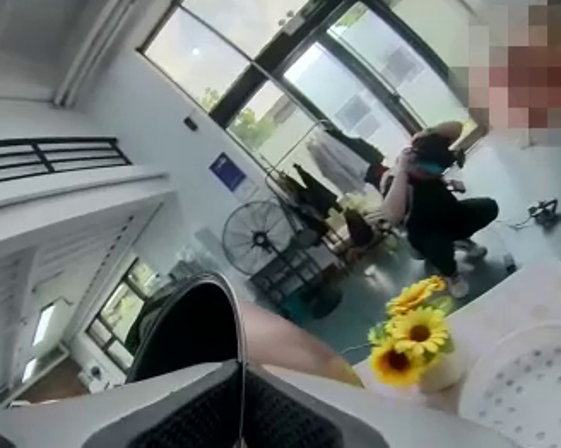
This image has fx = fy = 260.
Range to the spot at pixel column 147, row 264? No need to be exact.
Around 3.9 m
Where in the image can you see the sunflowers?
column 414, row 322
